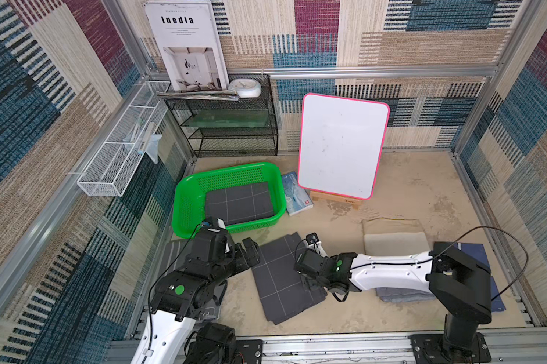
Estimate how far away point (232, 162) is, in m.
1.201
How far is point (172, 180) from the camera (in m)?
1.123
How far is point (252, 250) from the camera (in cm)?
66.2
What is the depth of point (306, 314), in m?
0.819
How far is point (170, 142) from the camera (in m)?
1.124
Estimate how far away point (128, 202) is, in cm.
85.4
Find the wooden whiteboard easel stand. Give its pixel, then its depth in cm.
(356, 203), 99.9 cm
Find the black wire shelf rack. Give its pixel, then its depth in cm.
(245, 126), 95.3 cm
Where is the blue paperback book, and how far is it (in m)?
(299, 200), 1.046 m
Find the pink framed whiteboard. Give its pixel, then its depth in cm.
(328, 148), 95.6 cm
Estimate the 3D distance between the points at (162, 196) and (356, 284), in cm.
81.9
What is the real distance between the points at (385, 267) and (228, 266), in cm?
33.4
